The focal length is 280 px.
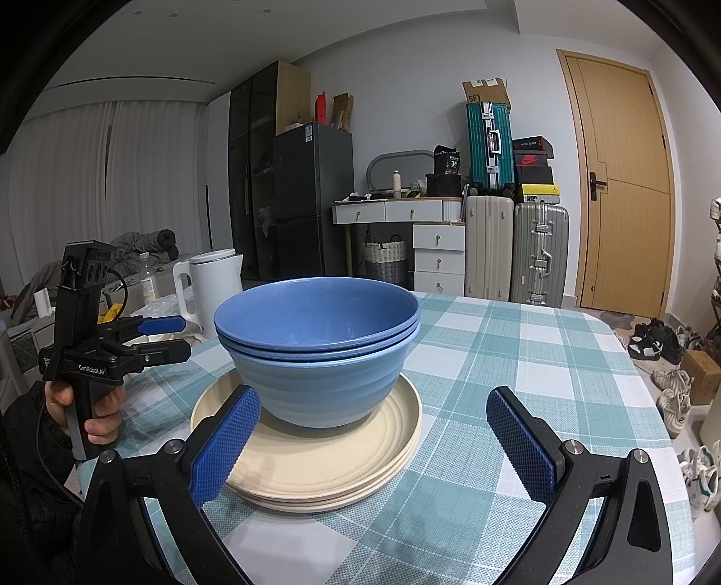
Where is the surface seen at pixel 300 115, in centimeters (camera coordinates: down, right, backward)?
(-205.3, -76.1, -229.8)

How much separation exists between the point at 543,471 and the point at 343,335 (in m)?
0.266

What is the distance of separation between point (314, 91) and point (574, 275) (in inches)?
124.28

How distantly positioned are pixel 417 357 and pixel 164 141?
377.6 centimetres

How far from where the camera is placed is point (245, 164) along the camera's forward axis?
2.498 m

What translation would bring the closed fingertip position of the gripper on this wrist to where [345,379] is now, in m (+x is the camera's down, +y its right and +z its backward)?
(0.009, -0.019, -0.050)

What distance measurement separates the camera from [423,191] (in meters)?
1.901

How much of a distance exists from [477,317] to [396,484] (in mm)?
416

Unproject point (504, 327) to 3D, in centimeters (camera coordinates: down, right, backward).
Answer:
(3.2, 24.7, -48.0)

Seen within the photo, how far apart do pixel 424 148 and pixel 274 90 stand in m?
1.698

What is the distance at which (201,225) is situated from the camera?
118.06 inches

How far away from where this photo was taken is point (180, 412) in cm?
27.0

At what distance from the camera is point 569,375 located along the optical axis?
12.14 inches

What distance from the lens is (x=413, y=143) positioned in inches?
81.17

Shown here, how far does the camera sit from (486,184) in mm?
1603

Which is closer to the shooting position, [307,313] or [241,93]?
[307,313]

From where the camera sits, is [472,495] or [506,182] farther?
[506,182]

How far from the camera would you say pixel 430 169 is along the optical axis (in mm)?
2075

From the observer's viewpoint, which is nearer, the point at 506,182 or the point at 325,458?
the point at 325,458

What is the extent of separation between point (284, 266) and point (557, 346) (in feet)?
8.234

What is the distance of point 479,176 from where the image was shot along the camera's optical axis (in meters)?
1.606

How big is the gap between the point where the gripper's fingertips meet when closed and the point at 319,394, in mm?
69

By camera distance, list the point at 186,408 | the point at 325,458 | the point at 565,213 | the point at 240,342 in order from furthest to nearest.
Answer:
the point at 565,213 > the point at 186,408 > the point at 325,458 > the point at 240,342

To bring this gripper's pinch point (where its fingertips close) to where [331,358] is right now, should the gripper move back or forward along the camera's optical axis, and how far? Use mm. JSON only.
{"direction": "forward", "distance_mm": 38}

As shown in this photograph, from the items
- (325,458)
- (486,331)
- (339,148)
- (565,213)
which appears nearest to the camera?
(325,458)

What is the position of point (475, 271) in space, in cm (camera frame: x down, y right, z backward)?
(-26.9, 69.2, -177.6)

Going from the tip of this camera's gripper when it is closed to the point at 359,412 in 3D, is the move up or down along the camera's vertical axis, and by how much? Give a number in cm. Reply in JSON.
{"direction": "down", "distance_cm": 4.7}
